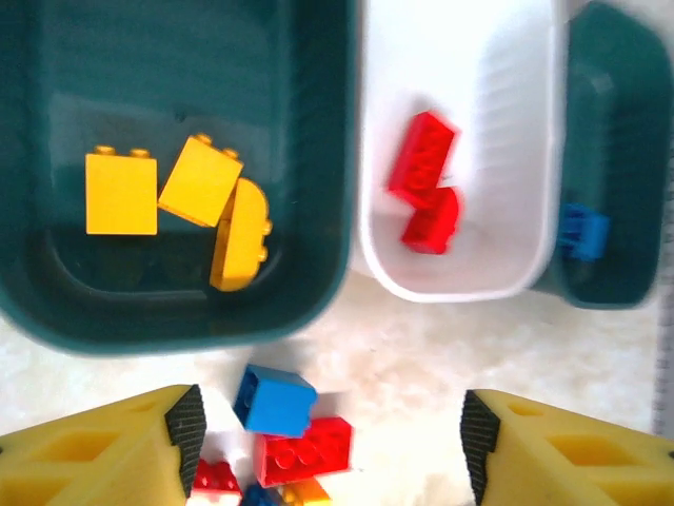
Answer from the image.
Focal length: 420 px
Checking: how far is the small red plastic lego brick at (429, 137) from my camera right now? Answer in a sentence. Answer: Along the camera's viewing axis, the small red plastic lego brick at (429, 137) is 301 mm out.
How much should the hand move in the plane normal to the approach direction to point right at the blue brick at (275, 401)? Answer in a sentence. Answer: The in-plane displacement from the gripper axis to the blue brick at (275, 401) amounts to 35 mm left and 116 mm down.
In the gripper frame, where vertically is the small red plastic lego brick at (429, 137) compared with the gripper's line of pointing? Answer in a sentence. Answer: In the gripper's frame, the small red plastic lego brick at (429, 137) sits relative to its pointing line, up or down, at 18 mm up.
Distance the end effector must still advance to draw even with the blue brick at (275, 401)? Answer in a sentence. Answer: Ignoring sideways offset, the blue brick at (275, 401) is ahead of the fingertips along the tool axis by 117 mm.
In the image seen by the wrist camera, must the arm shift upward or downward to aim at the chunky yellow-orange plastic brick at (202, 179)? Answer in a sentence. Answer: Judging by the wrist camera, the tool tip reaches alignment with the chunky yellow-orange plastic brick at (202, 179) by moving up.
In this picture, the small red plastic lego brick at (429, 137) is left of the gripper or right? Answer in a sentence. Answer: Horizontally, the small red plastic lego brick at (429, 137) is offset from the gripper to the right.
